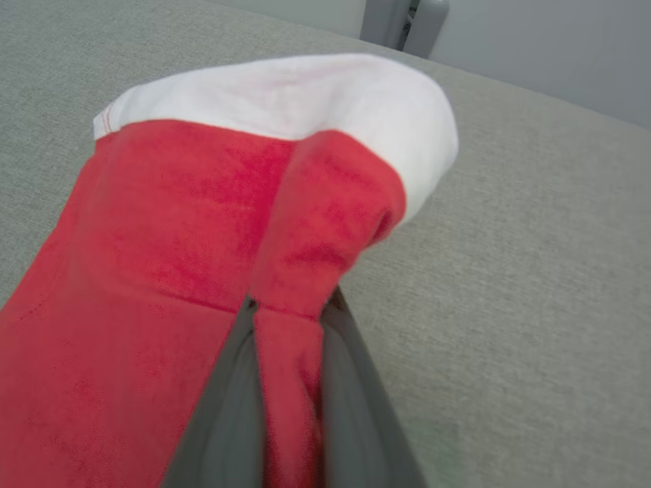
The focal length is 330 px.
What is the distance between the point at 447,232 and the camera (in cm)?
18.2

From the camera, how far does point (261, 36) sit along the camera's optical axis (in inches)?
9.38

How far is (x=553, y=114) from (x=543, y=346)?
0.16 metres

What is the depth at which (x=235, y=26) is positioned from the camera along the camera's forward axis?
0.792 feet

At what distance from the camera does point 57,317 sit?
5.40 inches

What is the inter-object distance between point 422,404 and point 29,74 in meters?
0.32

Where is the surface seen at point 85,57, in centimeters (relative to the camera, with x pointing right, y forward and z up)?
(-16.9, 21.3, 13.1)

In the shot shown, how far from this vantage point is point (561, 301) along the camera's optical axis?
174 millimetres

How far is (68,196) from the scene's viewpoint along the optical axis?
0.560ft

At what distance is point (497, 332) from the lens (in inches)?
6.51

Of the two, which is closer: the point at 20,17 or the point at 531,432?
the point at 531,432

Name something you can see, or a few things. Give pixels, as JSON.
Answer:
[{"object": "garment", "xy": [150, 271]}]

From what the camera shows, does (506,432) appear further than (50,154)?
No

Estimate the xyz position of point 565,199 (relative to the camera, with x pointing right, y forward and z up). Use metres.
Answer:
(0.137, 0.198, 0.026)

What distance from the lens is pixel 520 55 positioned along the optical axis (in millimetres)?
460

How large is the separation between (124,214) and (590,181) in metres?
0.26

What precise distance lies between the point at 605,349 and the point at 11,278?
0.984 feet

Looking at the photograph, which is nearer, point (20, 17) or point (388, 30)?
point (20, 17)
